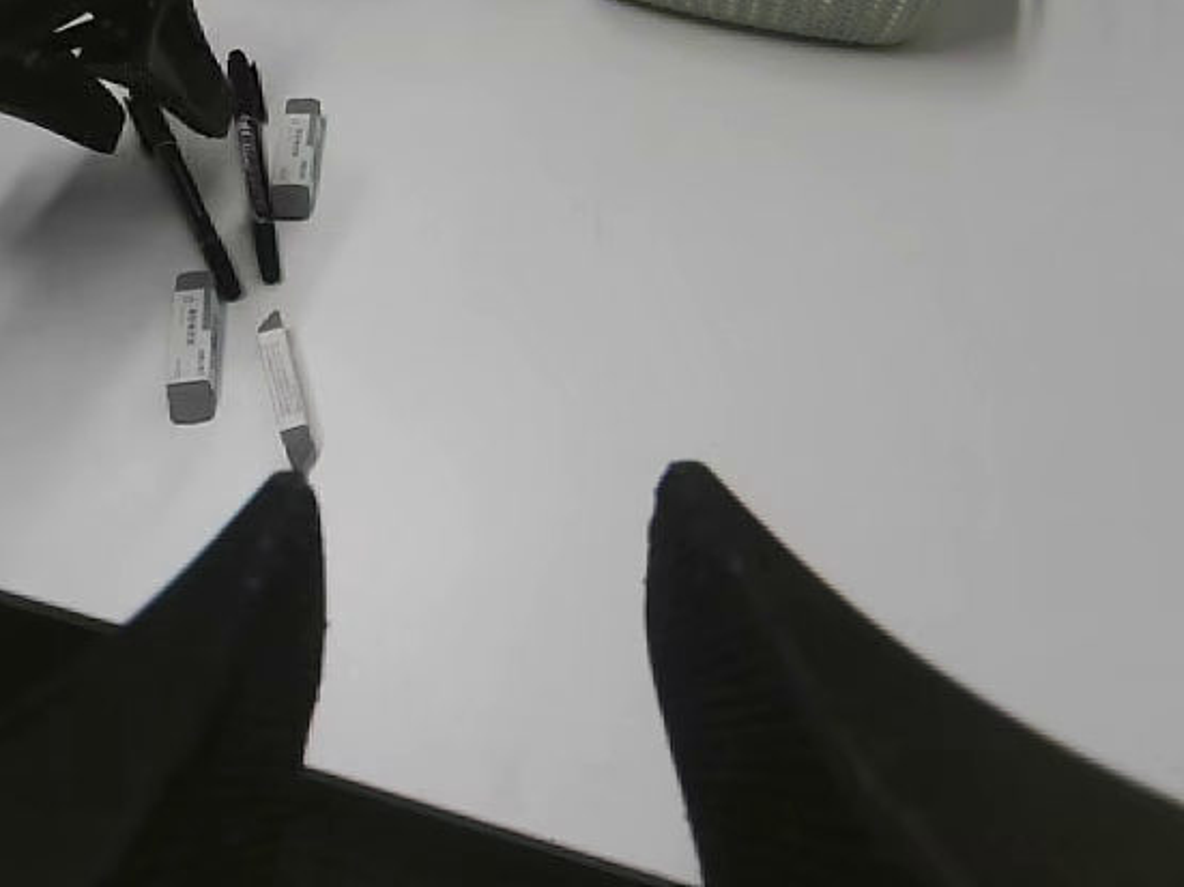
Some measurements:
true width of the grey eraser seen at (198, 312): 1.8 cm.
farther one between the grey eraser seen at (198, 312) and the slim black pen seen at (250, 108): The slim black pen.
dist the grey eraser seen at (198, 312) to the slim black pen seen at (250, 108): 11.1 cm.
